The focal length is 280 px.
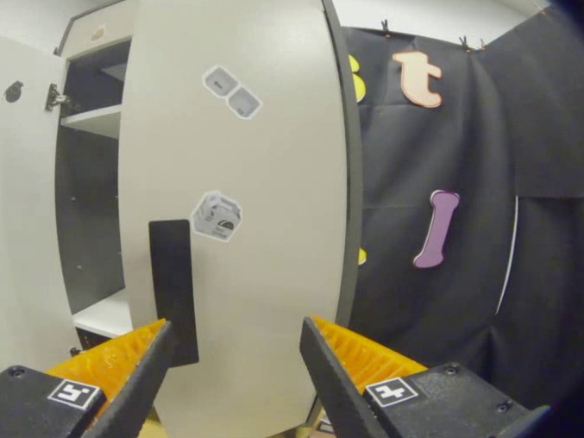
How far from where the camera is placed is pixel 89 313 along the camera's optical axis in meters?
0.41

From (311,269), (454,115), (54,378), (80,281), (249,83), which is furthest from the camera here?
(454,115)

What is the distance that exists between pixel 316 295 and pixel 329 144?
0.21 meters

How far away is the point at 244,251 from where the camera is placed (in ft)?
0.97

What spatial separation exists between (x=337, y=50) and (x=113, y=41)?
379 millimetres

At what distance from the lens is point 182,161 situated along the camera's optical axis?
0.24 metres

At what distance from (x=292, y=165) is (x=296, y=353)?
0.29 meters

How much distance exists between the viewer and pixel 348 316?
0.37 metres

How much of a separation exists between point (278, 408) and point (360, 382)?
41.1 cm

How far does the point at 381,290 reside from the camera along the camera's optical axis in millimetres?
914

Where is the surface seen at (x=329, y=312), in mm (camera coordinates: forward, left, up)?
(355, -57, -142)

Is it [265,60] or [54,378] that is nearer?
[54,378]

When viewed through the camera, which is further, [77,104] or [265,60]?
[77,104]

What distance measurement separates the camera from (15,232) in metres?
0.25

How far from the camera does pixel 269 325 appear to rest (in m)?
0.33

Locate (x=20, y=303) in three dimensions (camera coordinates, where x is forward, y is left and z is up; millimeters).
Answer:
(249, 408, -160)

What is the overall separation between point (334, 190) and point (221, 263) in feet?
0.54

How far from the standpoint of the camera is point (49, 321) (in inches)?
12.25

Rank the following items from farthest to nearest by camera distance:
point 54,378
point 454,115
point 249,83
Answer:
point 454,115 > point 249,83 > point 54,378

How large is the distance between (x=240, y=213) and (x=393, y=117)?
0.82 m

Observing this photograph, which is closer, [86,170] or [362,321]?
[86,170]

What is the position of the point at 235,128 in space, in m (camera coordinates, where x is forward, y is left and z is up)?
(0.267, 0.055, 0.106)

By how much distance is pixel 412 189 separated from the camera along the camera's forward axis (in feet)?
2.90
